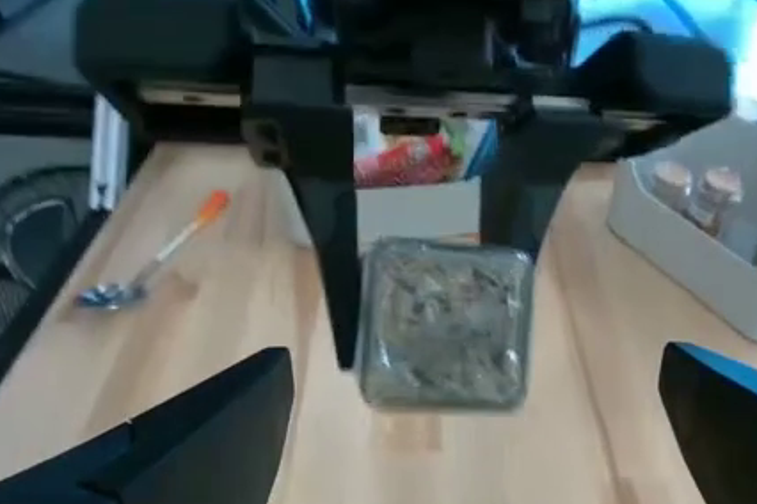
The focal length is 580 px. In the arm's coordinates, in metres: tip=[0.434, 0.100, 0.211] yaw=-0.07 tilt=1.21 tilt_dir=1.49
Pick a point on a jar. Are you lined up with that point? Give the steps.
Jar: pixel (443, 320)
Where the gripper would land, going straight down: below the image
Error right in the image ≈ -0.008 m
Error up in the image ≈ 0.031 m
Image right, in the arm's axes = (cos(yaw), sin(yaw)) = (cos(-0.07), sin(-0.07)) = (0.998, -0.070)
Image up, in the arm's axes = (-sin(yaw), cos(yaw)) = (0.070, 0.998)
Move = error right × image right + error up × image up = -0.008 × (0.998, -0.070) + 0.031 × (0.070, 0.998) = (-0.006, 0.031) m
New position = tip + move = (0.434, 0.100) + (-0.006, 0.031) = (0.428, 0.131) m
Length of the move = √((-0.006)² + 0.031²) = 0.032 m
Lined up (within 0.02 m)? 0.032 ≥ 0.02, so no
